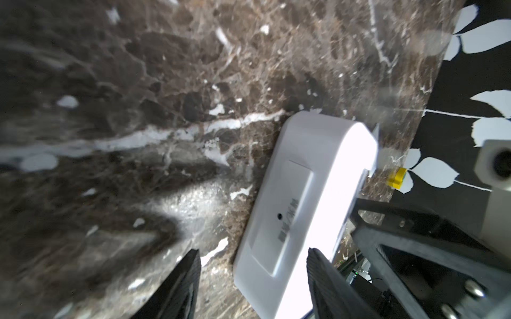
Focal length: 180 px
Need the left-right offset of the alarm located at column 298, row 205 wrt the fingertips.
2.8 centimetres to the right.
